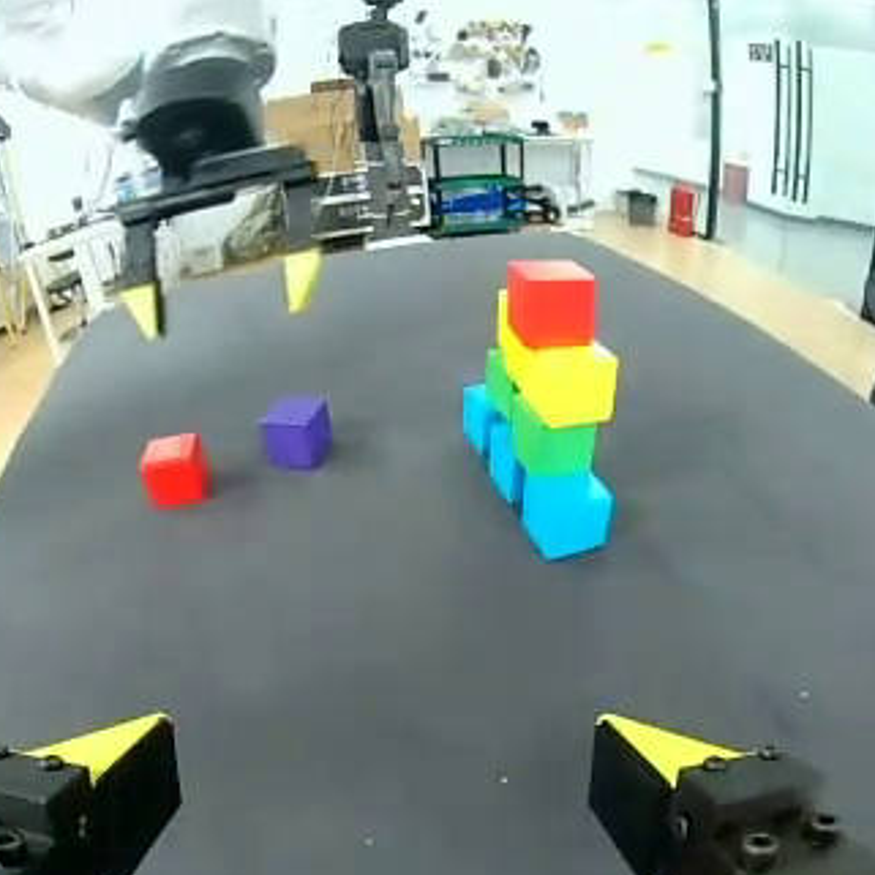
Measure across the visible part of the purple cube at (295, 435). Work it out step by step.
True size ≈ 4.1 cm
Endpoints: (295, 396), (295, 467)
Size in pixels = 467 - 396 = 71 px
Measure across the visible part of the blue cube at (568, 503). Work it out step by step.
True size ≈ 3.6 cm
Endpoints: (567, 476), (572, 555)
Size in pixels = sqrt((572 - 567)^2 + (555 - 476)^2) = 79 px
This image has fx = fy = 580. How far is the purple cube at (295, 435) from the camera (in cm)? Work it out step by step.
Distance = focal length * true size / size in pixels = 580 * 4.1 / 71 = 33.5 cm
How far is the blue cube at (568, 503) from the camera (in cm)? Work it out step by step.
Distance = focal length * true size / size in pixels = 580 * 3.6 / 79 = 26.4 cm
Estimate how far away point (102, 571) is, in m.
0.27
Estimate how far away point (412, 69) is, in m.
3.29
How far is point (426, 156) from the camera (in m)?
3.42
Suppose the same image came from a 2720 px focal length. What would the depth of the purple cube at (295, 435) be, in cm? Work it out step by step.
Distance = focal length * true size / size in pixels = 2720 * 4.1 / 71 = 157.1 cm
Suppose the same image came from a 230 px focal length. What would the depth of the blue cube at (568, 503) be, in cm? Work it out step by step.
Distance = focal length * true size / size in pixels = 230 * 3.6 / 79 = 10.5 cm
